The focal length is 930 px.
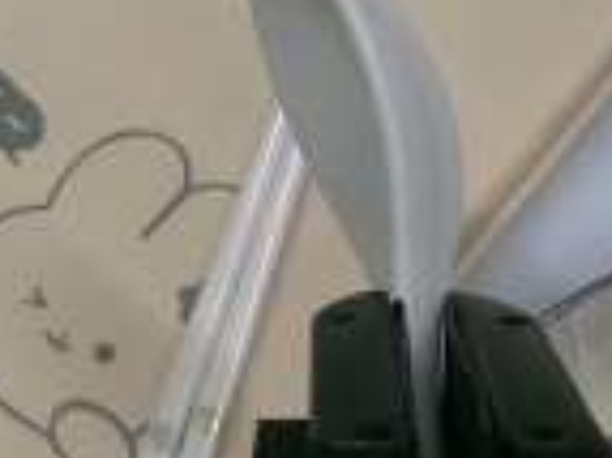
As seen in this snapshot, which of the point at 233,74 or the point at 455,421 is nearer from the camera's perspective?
the point at 455,421

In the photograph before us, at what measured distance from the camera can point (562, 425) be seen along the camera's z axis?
0.077m

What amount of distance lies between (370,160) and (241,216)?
0.091 meters

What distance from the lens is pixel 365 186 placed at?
0.422 ft

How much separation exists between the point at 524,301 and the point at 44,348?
0.354 feet

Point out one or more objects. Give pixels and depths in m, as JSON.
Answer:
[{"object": "white spoon", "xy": [361, 113], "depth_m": 0.131}]

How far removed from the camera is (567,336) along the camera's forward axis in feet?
0.593

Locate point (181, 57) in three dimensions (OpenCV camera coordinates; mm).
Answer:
(-30, -41, 233)

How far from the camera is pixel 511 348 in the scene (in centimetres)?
9.2

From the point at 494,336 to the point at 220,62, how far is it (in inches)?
5.98

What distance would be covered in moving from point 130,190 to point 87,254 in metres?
0.018

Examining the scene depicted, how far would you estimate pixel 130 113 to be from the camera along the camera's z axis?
22.6 cm

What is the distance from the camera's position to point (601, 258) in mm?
218

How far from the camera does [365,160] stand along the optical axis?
5.07 inches

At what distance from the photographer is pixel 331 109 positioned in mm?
144

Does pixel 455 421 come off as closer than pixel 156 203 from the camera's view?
Yes

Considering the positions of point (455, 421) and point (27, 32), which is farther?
point (27, 32)

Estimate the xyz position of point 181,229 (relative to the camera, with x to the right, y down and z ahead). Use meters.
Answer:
(-0.028, 0.001, 0.215)
